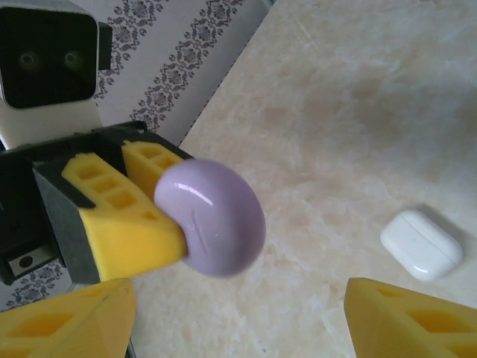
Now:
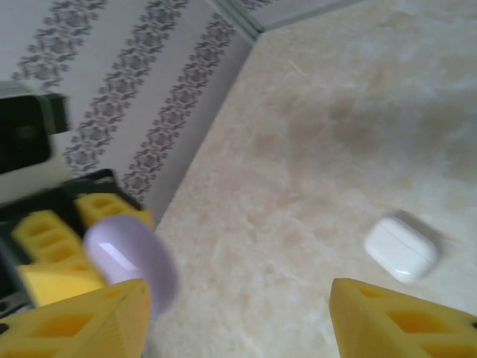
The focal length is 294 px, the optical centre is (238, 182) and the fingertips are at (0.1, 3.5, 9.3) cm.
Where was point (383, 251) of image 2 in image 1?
[402, 245]
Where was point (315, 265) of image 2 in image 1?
[321, 251]
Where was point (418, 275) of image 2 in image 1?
[437, 274]
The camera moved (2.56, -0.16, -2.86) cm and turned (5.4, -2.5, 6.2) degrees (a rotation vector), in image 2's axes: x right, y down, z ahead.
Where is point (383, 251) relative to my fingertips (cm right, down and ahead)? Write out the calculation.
Match in image 1: (402, 245)
Lens distortion: small
Without the rotation = (402, 245) rotated by (-5.4, 2.5, -6.2) degrees = (431, 257)
Disparity in x = 431 - 383 = 48 px
Pixels from centre = 431 - 238 = 193 px
Depth = (focal length · move right - pixels from centre · move ahead) / disparity = (294 · 2.56 - 193 · (-2.86)) / 48 = (752.64 - (-551.98)) / 48 = 1304.62 / 48 = 27.2 cm
Right of the camera ≈ 13.5 cm
Down from the camera ≈ 6.5 cm
Offset = (right, down, depth) - fingertips = (13.5, 6.5, 27.2) - (0.1, 3.5, 9.3) = (13.4, 3.0, 17.9) cm
Would the fingertips close on that exact spot? no
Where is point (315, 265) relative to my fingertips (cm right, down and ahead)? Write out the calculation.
Match in image 1: (321, 251)
Lens distortion: small
Without the rotation = (321, 251) rotated by (-5.4, 2.5, -6.2) degrees = (346, 272)
Disparity in x = 346 - 315 = 31 px
Pixels from centre = 346 - 238 = 108 px
Depth = (focal length · move right - pixels from centre · move ahead) / disparity = (294 · 2.56 - 108 · (-2.86)) / 31 = (752.64 - (-308.88)) / 31 = 1061.52 / 31 = 34.2 cm
Right of the camera ≈ 9.0 cm
Down from the camera ≈ 9.8 cm
Offset = (right, down, depth) - fingertips = (9.0, 9.8, 34.2) - (0.1, 3.5, 9.3) = (8.9, 6.3, 24.9) cm
Would the fingertips close on that exact spot? no
